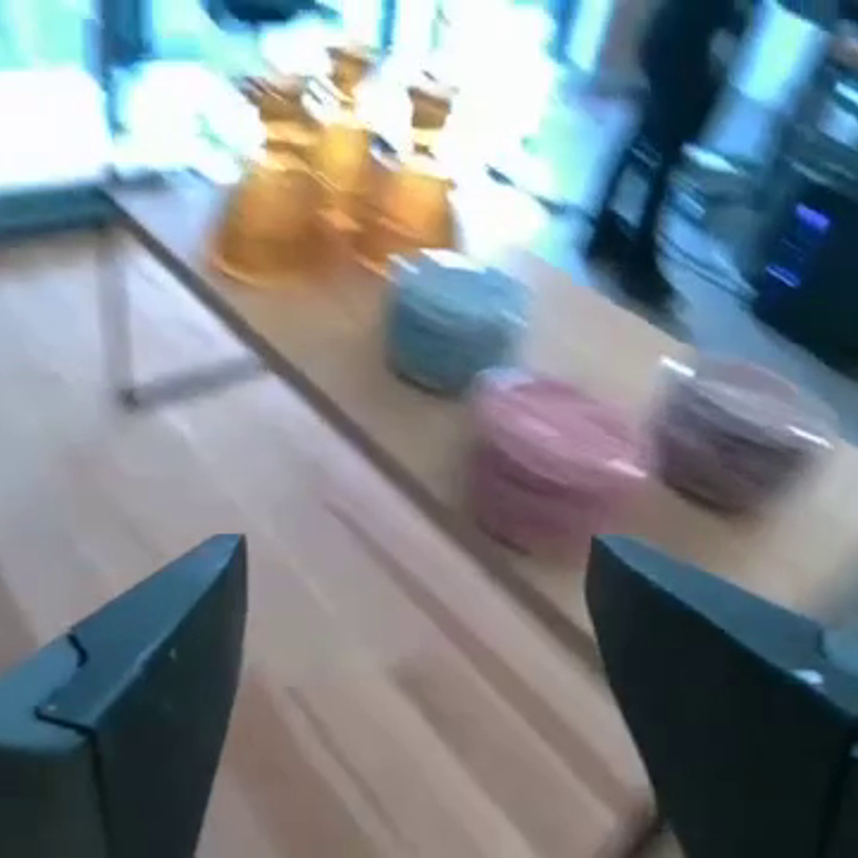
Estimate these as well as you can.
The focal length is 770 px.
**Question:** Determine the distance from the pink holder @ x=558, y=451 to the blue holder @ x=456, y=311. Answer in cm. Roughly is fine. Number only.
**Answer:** 9

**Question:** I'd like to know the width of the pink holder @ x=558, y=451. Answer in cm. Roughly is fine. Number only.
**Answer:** 5

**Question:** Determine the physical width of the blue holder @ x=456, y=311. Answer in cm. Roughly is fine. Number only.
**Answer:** 6

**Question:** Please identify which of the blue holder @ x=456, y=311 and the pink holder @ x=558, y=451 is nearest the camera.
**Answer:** pink holder

